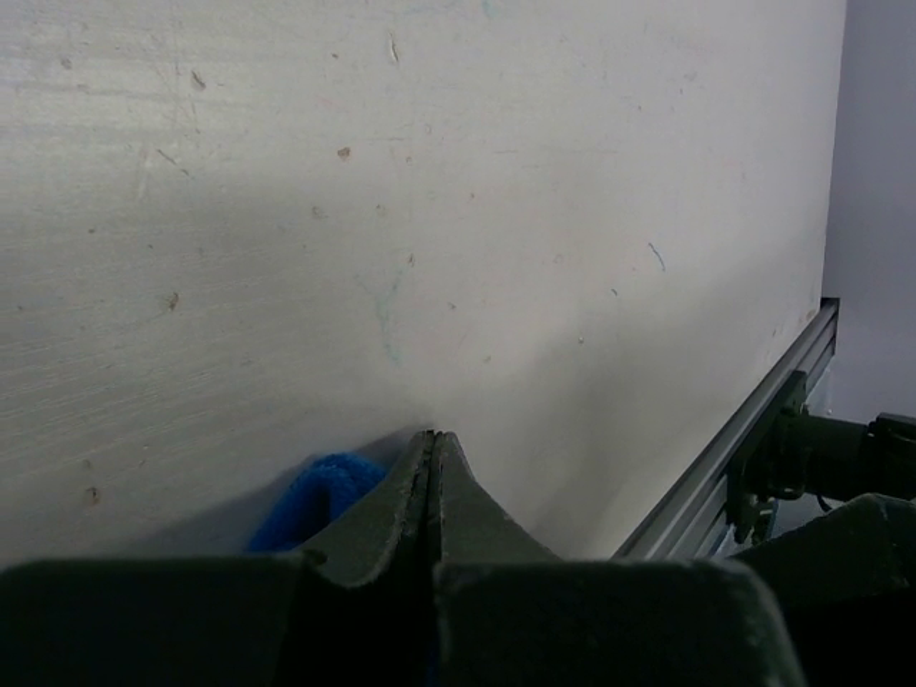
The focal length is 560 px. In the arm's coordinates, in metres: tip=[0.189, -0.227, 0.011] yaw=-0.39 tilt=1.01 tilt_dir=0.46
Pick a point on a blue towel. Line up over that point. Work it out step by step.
Blue towel: pixel (335, 480)
Where the gripper would land: (415, 433)
Offset right in the image ~ -0.032 m
Offset up in the image ~ -0.002 m
Image right, in the arm's axes = (cos(yaw), sin(yaw)) = (cos(-0.39), sin(-0.39)) = (0.925, -0.380)
Image up, in the arm's axes = (-sin(yaw), cos(yaw)) = (0.380, 0.925)
Move = offset right * image right + offset up * image up = -0.032 * (0.925, -0.380) + (-0.002) * (0.380, 0.925) = (-0.030, 0.010) m
Goal = tip + move = (0.189, -0.227) + (-0.030, 0.010) = (0.159, -0.217) m
Length of the move = sqrt((-0.030)**2 + 0.010**2) = 0.032 m
Lined up before moving (within 0.02 m)? 0.032 >= 0.02, so no
